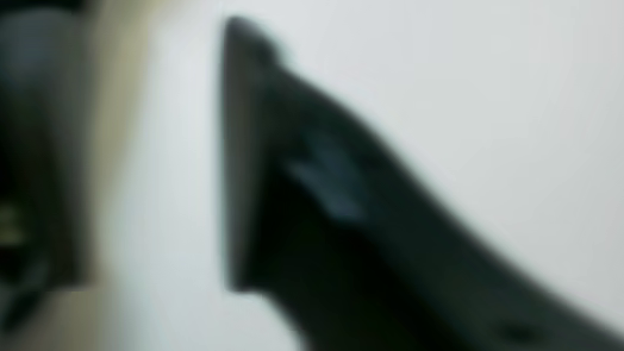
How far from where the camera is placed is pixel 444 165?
0.22m

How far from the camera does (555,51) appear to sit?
23.4cm

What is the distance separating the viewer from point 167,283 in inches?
7.80

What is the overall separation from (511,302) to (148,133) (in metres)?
0.16

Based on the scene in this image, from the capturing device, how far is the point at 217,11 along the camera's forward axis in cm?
22.4

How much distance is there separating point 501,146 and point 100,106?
0.13 meters

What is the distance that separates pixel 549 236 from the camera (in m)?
0.22

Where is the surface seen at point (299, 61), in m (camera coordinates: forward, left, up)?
(0.223, 0.005, 0.039)

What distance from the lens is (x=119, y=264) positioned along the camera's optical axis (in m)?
0.20

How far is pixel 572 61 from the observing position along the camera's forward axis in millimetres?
234

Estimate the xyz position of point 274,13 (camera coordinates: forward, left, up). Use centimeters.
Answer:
(22.6, 1.3, 5.6)

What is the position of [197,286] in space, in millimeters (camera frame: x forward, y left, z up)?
(199, 35, -33)

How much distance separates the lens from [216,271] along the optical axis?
0.20 meters

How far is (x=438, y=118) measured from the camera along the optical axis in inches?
8.77

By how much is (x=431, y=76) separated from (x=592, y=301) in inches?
3.09
